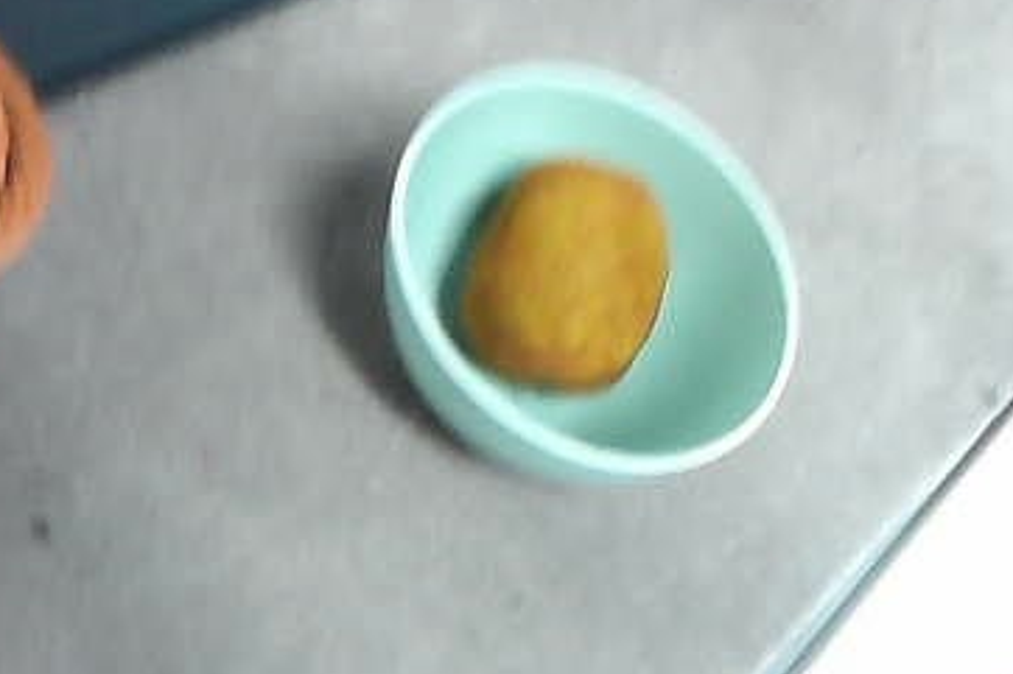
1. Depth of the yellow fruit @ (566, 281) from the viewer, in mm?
Around 352mm.
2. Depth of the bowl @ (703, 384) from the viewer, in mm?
Around 375mm.
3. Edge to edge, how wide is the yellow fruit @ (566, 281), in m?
Probably around 0.055m.
